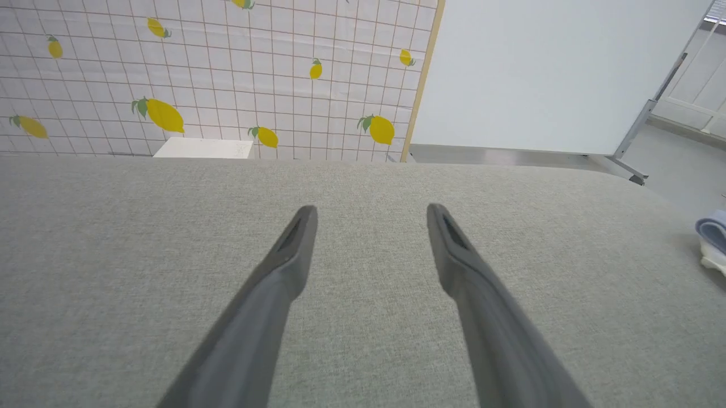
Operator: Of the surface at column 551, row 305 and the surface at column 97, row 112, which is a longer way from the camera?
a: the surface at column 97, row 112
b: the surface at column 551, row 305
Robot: a
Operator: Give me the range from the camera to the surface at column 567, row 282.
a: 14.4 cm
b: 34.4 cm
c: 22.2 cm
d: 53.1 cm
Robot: c
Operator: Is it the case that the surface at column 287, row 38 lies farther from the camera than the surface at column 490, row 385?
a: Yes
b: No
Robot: a
